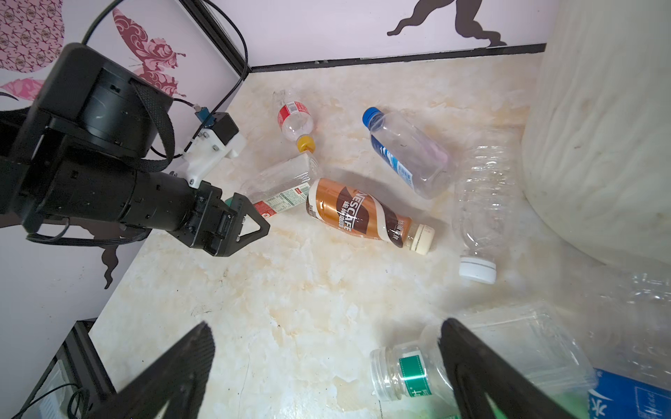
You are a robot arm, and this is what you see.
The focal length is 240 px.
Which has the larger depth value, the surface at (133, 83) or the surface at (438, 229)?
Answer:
the surface at (438, 229)
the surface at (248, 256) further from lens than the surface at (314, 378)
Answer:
yes
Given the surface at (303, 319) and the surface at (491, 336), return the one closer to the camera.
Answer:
the surface at (491, 336)
